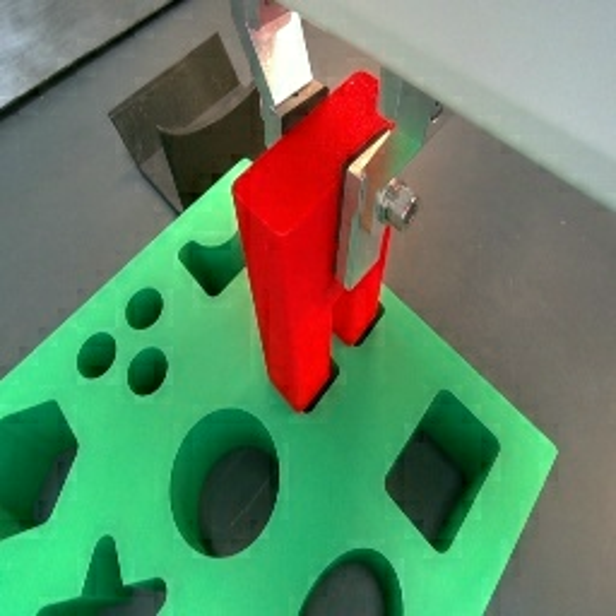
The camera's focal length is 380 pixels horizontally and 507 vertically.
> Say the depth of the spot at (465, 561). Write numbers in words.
sixteen centimetres
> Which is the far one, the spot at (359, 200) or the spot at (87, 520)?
the spot at (87, 520)
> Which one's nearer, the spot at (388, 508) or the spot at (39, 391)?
the spot at (388, 508)
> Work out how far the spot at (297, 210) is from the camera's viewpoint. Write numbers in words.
eleven centimetres
